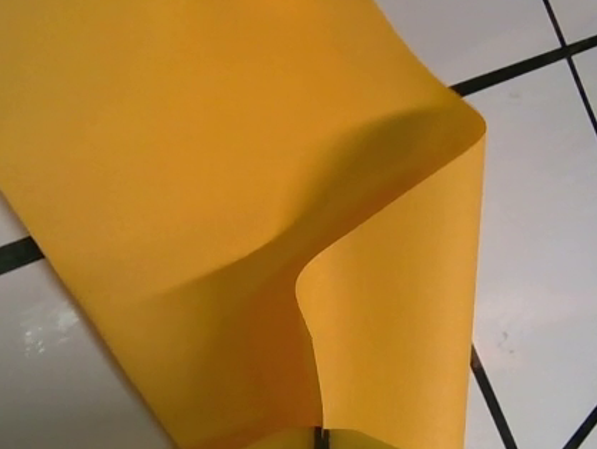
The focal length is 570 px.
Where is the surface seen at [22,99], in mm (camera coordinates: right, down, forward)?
(-43, -20, 90)

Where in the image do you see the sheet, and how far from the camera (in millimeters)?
(219, 176), 106 millimeters

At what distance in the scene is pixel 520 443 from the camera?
0.449ft

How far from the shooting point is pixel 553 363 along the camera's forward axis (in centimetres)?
15.1

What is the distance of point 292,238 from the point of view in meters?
0.110

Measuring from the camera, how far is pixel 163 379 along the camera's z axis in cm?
9.2

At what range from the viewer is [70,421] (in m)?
0.084

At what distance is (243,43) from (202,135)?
0.075ft

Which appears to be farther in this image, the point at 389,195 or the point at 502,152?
the point at 502,152

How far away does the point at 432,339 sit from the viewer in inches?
4.27

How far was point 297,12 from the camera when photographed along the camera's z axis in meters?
0.125

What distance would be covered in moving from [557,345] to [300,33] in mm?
108

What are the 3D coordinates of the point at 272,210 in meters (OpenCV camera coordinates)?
(-0.005, -0.003, 0.110)

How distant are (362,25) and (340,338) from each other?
76 millimetres

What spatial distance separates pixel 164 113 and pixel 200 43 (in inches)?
0.67

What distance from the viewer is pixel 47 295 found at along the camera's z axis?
0.087 meters

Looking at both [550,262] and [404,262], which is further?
[550,262]

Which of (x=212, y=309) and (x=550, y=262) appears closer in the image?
(x=212, y=309)
